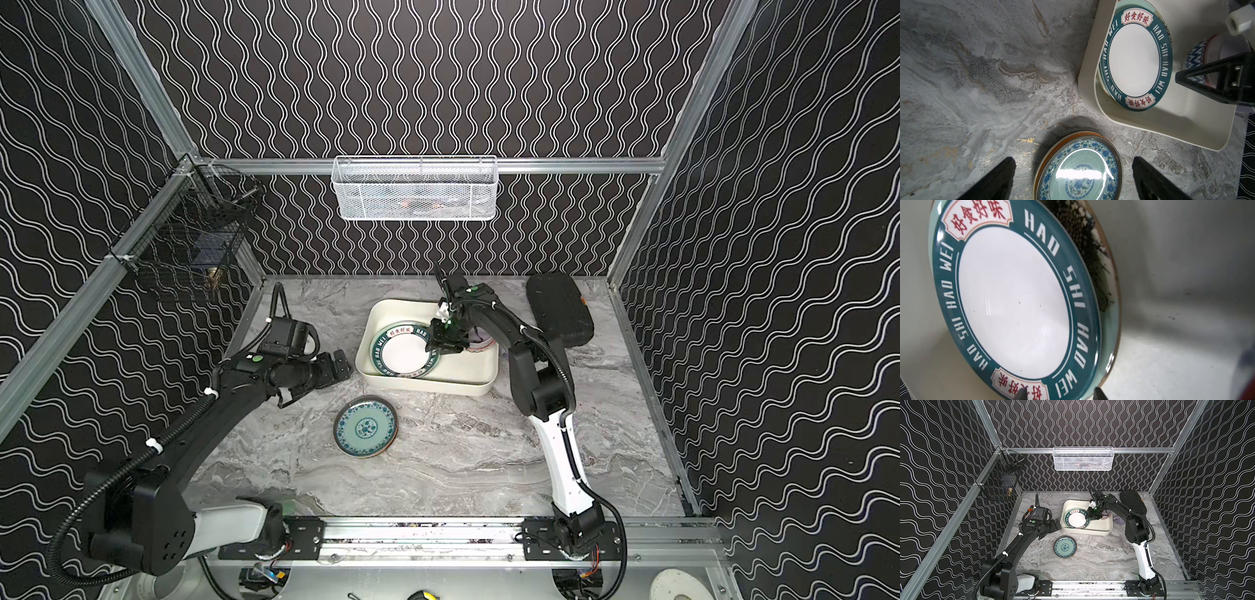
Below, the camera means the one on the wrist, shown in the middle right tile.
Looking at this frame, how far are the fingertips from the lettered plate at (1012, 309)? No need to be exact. 3 in
